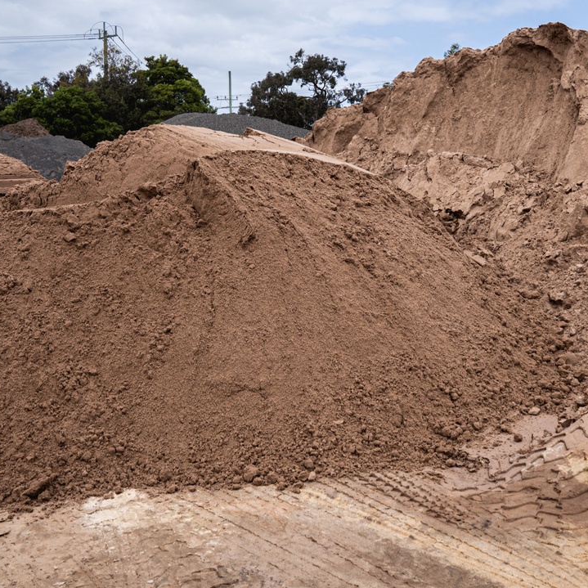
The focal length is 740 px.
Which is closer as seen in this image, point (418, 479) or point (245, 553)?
point (245, 553)

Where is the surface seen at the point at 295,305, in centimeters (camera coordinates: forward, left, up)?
(551, -1, -8)

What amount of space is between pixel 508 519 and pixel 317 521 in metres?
1.10

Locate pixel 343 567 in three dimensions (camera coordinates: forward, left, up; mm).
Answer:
(3783, -243, -1369)

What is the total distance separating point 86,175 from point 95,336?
1.76 meters

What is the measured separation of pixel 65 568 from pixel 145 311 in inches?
83.0

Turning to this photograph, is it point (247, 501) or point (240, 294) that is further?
point (240, 294)

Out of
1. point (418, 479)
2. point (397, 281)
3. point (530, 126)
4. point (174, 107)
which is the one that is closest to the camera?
point (418, 479)

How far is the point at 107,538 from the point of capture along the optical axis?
406 centimetres

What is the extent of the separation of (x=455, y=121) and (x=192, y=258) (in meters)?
5.59

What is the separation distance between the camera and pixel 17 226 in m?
6.16

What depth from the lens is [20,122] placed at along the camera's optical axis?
25.1 metres

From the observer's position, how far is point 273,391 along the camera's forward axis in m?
5.10

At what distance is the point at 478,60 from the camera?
32.0 ft

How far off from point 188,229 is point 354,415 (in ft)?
6.35

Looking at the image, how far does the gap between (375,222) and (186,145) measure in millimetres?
1807

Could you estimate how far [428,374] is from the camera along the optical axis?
18.2ft

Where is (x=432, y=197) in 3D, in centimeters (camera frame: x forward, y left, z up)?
(922, -171, 120)

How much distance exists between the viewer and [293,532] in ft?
13.5

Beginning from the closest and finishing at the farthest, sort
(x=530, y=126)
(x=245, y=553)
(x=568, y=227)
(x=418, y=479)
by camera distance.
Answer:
1. (x=245, y=553)
2. (x=418, y=479)
3. (x=568, y=227)
4. (x=530, y=126)

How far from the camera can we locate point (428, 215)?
7.44m

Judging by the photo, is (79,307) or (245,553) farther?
(79,307)

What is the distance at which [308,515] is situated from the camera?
4302 mm
